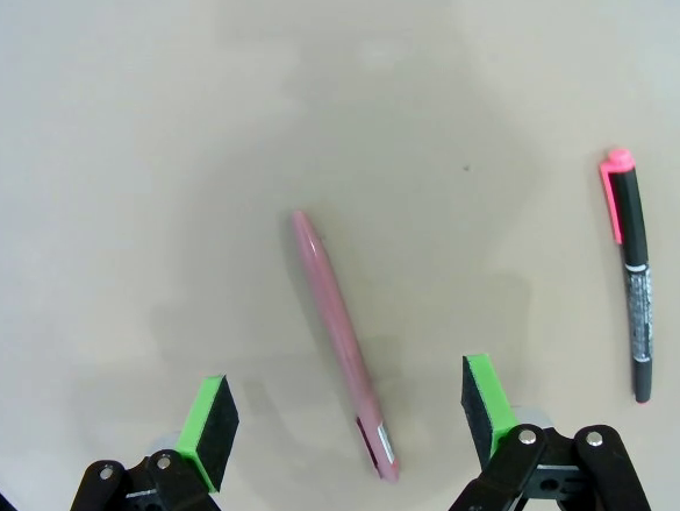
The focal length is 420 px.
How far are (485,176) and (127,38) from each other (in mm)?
139

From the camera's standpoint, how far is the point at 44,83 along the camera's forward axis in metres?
0.131

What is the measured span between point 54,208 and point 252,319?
99 mm

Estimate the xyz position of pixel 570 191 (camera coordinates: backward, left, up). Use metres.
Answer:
(-0.142, -0.087, 0.024)

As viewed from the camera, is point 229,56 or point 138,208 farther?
point 138,208

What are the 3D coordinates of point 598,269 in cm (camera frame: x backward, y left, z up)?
(-15.4, -10.8, -0.6)

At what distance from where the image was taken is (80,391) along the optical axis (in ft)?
0.611

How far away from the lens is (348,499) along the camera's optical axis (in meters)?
0.207

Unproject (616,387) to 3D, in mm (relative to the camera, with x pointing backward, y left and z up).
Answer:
(-176, -142, -67)

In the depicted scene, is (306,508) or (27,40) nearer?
(27,40)

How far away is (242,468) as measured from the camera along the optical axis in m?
0.200

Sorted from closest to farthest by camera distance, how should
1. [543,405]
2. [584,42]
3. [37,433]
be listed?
1. [584,42]
2. [543,405]
3. [37,433]

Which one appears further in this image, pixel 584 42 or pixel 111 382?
pixel 111 382

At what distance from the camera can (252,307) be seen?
0.163 meters

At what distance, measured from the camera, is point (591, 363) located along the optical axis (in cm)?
17.1

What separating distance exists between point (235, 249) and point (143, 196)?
0.136ft

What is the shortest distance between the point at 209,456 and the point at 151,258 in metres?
0.082

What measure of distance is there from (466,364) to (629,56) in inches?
5.19

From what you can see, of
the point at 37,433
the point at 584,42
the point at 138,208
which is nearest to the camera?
the point at 584,42

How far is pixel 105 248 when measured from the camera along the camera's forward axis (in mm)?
156

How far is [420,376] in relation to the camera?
0.570ft

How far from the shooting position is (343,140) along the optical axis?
0.139 meters

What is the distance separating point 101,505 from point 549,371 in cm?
18.0
